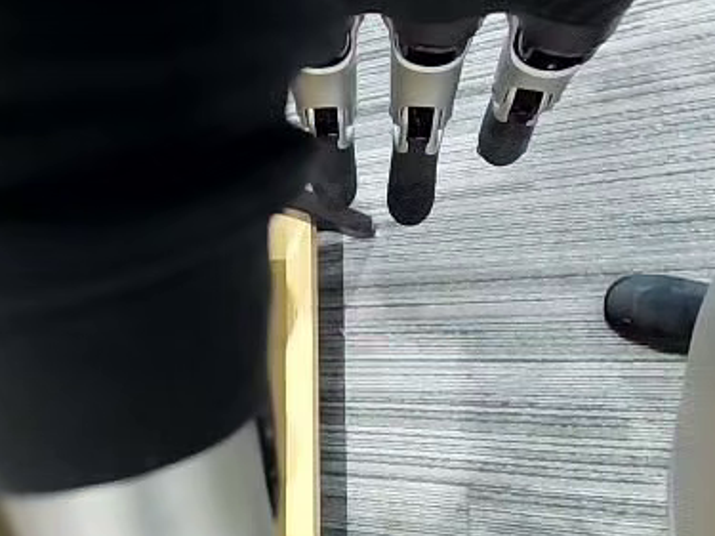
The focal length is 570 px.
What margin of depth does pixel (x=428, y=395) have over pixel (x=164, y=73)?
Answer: Seen from the camera, pixel (x=428, y=395) lies further off than pixel (x=164, y=73) by about 57.7 centimeters.
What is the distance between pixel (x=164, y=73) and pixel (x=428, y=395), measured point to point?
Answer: The distance separating pixel (x=164, y=73) and pixel (x=428, y=395) is roughly 60.4 centimeters.
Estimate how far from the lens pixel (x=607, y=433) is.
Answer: Seen from the camera, pixel (x=607, y=433) lies at a depth of 54.2 centimeters.
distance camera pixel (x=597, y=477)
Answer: The depth of pixel (x=597, y=477) is 54.4 centimeters.
